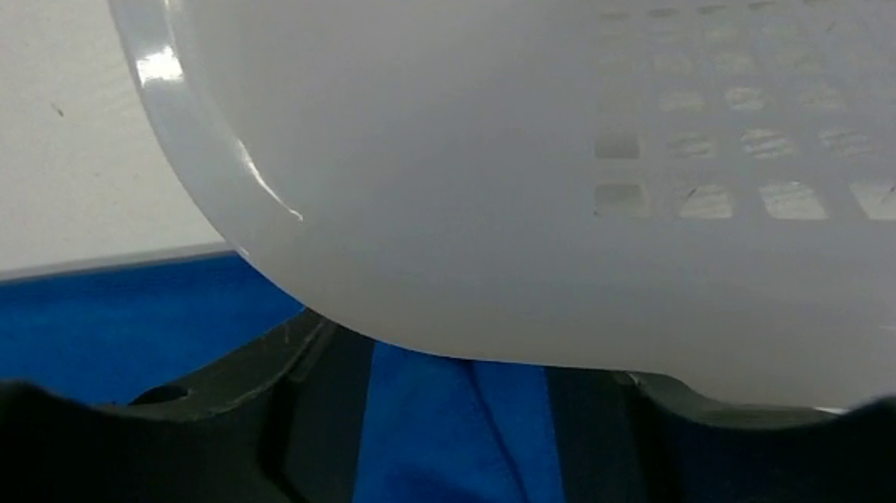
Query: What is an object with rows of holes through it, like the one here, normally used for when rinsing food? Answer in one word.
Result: Draining
Query: State the lateral offset of the point near (450, 463) with respect to the gripper tips. (Unit: meters) Reply in plain English.
Result: 0.003 meters left or so.
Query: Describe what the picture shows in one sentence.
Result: A whitish, smooth plastic object with a rounded corner and a grid of holes fills much of the view, above dark gripper fingers, with a pale surface and blue material behind it.
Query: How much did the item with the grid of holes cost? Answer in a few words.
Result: Can't tell from the photo.
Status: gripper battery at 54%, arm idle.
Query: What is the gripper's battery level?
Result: The gripper's battery is at 54%.
